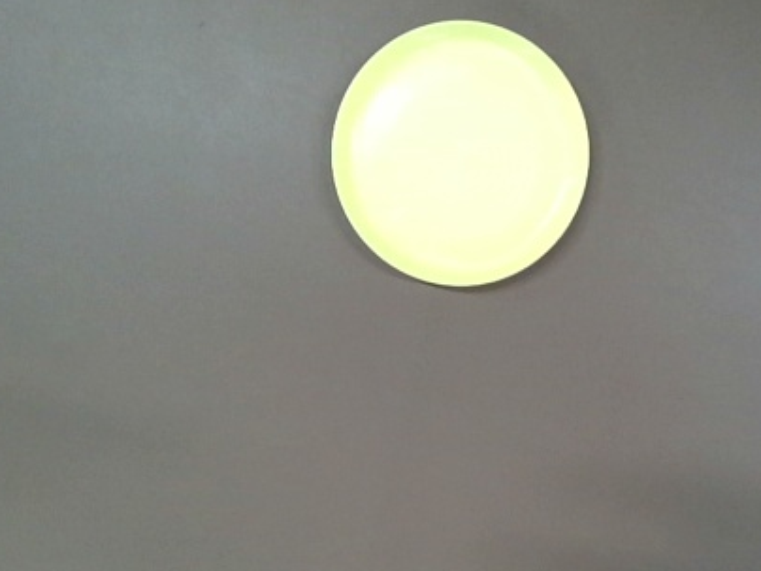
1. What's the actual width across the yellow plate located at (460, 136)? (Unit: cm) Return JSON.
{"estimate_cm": 18.5}
